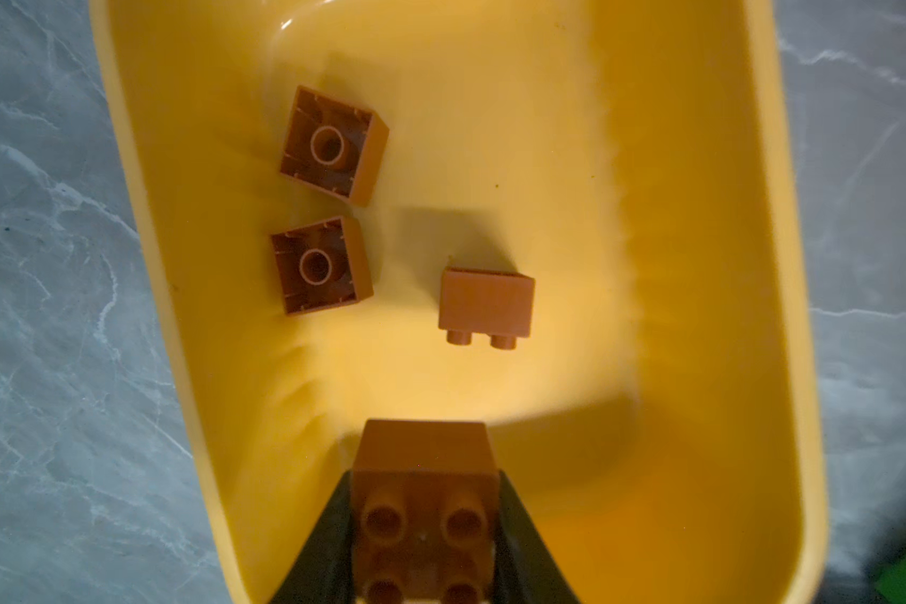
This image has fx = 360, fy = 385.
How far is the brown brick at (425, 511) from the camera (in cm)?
7.2
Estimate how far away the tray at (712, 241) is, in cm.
9.2
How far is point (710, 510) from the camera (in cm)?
11.2
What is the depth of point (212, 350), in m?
0.112
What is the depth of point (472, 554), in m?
0.071
